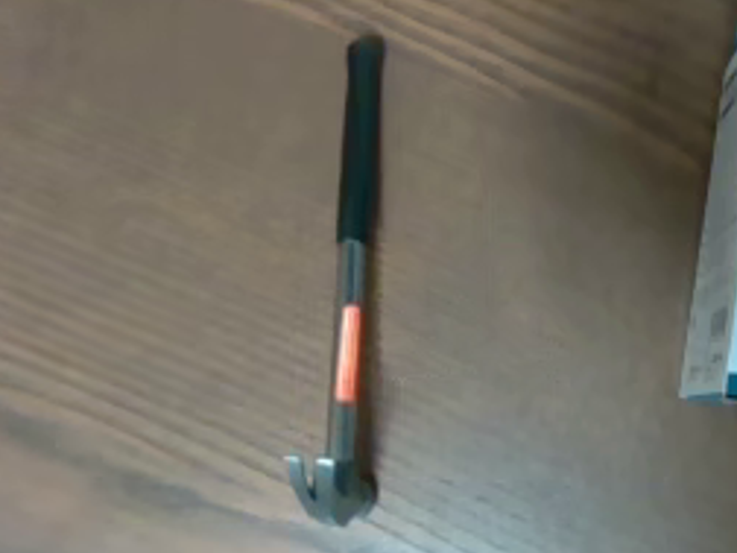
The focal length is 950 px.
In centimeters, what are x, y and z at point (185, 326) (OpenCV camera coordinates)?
(-6.8, 2.0, 39.4)

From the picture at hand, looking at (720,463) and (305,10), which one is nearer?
(720,463)

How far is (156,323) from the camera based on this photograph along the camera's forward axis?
1.299ft

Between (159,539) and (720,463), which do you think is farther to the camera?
(159,539)

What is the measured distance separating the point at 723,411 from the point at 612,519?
0.199 feet

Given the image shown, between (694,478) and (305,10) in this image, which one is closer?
(694,478)

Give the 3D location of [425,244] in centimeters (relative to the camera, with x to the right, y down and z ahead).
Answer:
(2.4, -1.2, 38.1)

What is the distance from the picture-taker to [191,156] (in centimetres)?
40.4

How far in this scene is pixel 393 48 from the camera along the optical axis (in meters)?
0.396

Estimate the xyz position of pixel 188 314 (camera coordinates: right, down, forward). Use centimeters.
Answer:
(-6.7, 1.6, 39.4)

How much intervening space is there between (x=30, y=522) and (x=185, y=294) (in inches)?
4.13

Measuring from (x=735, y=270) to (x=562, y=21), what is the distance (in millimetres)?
143

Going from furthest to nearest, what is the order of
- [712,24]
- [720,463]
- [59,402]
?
[59,402]
[712,24]
[720,463]

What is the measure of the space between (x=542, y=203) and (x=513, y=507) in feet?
0.394

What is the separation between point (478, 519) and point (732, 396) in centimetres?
12.3

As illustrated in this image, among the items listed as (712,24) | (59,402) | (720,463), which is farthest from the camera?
(59,402)

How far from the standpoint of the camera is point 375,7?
1.313ft

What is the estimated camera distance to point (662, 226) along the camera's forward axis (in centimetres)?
36.5

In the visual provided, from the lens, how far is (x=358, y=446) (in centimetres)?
37.4

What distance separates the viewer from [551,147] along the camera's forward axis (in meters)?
0.378

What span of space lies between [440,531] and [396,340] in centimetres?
7.6

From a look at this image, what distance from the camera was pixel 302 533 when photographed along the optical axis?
0.373m

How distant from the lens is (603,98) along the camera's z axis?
37.7 centimetres
